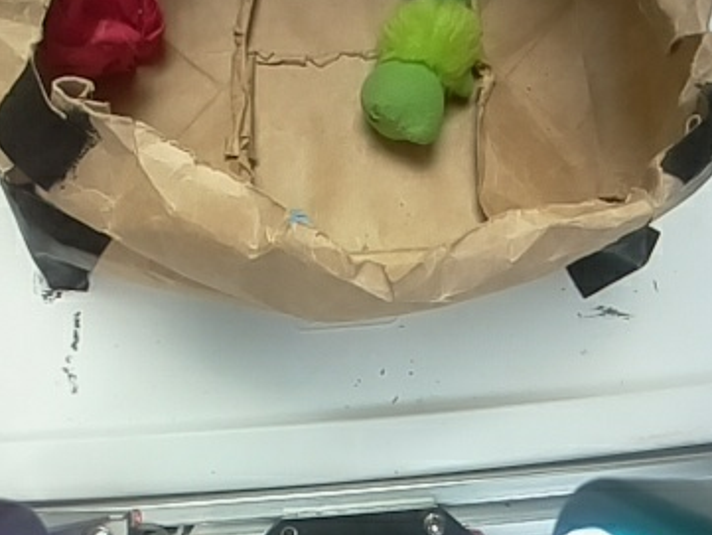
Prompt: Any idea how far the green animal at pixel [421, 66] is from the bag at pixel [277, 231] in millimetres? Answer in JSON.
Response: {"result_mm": 145}

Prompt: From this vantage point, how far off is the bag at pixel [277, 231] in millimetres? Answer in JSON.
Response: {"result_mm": 163}

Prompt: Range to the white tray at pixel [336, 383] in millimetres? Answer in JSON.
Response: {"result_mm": 285}

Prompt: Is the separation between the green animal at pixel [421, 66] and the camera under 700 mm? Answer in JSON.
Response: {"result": true}

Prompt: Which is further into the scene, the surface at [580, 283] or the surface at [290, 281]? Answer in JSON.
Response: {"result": "surface at [580, 283]"}

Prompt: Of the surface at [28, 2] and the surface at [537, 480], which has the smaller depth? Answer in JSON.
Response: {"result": "surface at [28, 2]"}

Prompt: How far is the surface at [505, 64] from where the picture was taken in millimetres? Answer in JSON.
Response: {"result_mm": 312}

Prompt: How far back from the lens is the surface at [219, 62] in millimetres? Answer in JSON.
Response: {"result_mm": 298}

